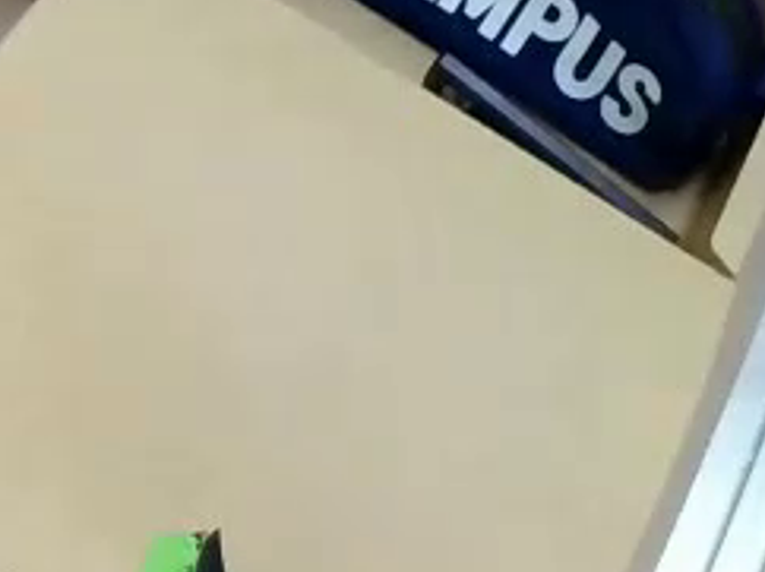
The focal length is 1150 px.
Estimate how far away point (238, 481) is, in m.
0.320
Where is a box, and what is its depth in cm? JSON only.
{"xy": [200, 273], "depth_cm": 34.2}
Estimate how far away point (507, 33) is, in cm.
48.1
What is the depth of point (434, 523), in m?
0.334
